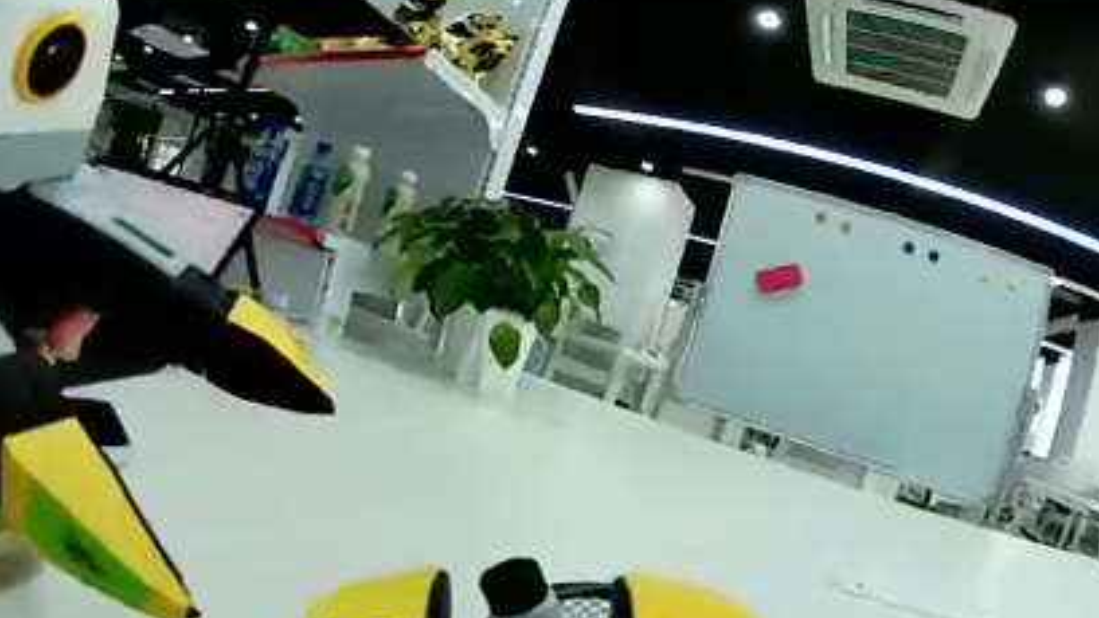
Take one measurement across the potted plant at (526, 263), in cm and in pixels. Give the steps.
Real size ≈ 26.4 cm
Opposite edges: (436, 315), (583, 231)
Apparent size = √((583 − 436)² + (315 − 231)²) = 169 px
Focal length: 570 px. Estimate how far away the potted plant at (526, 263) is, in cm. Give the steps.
Depth = focal length × real size ÷ apparent size = 570 × 26.4 ÷ 169 = 89.0 cm
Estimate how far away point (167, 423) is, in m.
0.350
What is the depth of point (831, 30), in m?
2.120
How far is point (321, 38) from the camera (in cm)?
105.1
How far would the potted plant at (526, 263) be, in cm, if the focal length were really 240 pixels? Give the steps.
Depth = focal length × real size ÷ apparent size = 240 × 26.4 ÷ 169 = 37.5 cm
